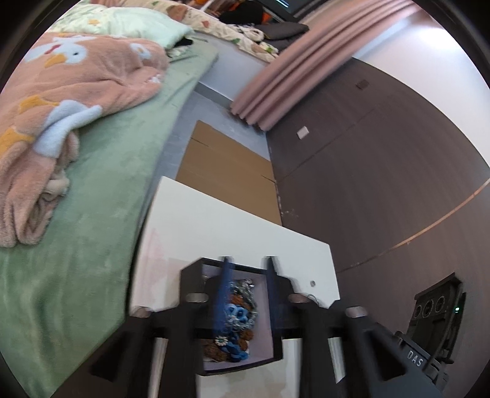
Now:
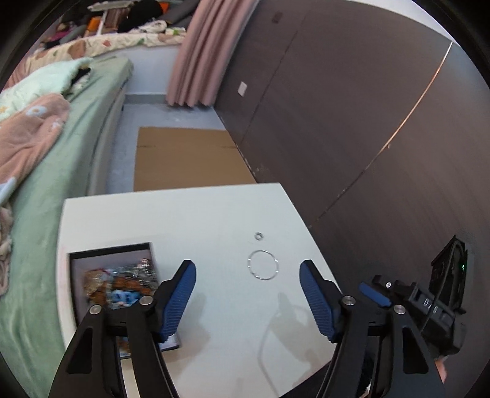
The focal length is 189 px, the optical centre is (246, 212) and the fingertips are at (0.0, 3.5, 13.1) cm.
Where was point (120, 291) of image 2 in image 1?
[234, 306]
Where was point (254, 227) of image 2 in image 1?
[307, 274]
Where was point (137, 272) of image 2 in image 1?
[242, 289]
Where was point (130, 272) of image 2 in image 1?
[238, 288]
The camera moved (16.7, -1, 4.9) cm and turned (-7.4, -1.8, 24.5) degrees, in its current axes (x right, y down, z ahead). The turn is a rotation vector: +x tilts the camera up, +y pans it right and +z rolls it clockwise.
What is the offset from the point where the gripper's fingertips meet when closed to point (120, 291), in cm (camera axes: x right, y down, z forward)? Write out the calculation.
Match in image 1: (234, 306)
Lens distortion: too large to triangulate
Depth by eye ≈ 15.6 cm
Right of the camera ≈ -13.5 cm
Down from the camera ≈ 8.4 cm
Offset = (right, down, depth) - fingertips = (-13.5, 8.4, 15.6) - (0.0, 3.5, 13.1) = (-13.5, 4.9, 2.5) cm
Would the fingertips close on that exact spot? no
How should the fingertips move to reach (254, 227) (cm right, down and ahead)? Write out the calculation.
Match in image 1: (307, 274)
Lens distortion: too large to triangulate
Depth by eye ≈ 32.2 cm
Right of the camera = (x - centre x) · depth / focal length = (254 - 246) · 32.2 / 189 = 1.4 cm
Down from the camera = (y - centre y) · depth / focal length = (227 - 212) · 32.2 / 189 = 2.6 cm
Offset = (right, down, depth) - fingertips = (1.4, 2.6, 32.2) - (0.0, 3.5, 13.1) = (1.4, -0.9, 19.1) cm
Would the fingertips close on that exact spot? no
